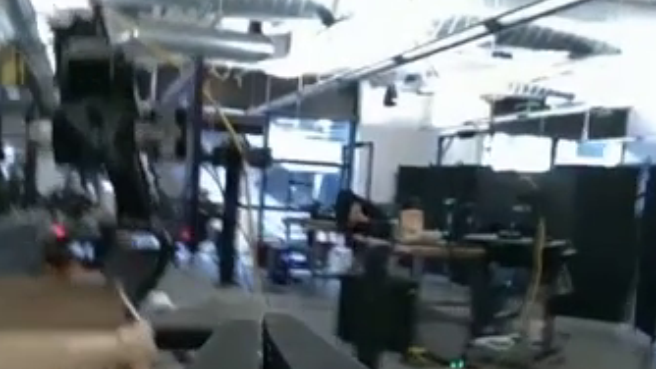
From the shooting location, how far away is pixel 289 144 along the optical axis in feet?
18.00

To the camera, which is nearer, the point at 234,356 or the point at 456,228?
the point at 234,356

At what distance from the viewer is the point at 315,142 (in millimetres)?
5529

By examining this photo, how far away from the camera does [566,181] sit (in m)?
5.51

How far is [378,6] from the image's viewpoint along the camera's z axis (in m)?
4.94

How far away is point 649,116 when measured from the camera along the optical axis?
18.853 ft

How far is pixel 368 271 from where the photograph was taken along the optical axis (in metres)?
5.01

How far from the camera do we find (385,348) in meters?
5.10

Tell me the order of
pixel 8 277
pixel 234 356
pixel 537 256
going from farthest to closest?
pixel 537 256 → pixel 8 277 → pixel 234 356

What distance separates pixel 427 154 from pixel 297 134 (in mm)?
1124

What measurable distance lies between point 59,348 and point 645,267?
5919 millimetres

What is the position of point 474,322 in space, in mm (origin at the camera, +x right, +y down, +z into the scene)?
(1144, 1119, 5369)

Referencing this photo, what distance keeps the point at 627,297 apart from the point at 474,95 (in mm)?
2057

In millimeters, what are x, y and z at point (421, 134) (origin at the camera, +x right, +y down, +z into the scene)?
(759, -417, 5713)

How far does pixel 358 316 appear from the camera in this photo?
502.2cm

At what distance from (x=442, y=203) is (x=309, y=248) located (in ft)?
3.82

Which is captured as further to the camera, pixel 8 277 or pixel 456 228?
pixel 456 228

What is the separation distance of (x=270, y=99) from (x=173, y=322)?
4.40 meters

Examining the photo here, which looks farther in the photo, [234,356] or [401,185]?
[401,185]

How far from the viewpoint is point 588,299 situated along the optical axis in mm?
5612

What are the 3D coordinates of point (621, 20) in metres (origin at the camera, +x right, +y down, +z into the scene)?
(2.216, -1.254, 5.512)

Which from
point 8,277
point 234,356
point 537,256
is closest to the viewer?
point 234,356

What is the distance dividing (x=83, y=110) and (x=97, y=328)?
20.1 cm
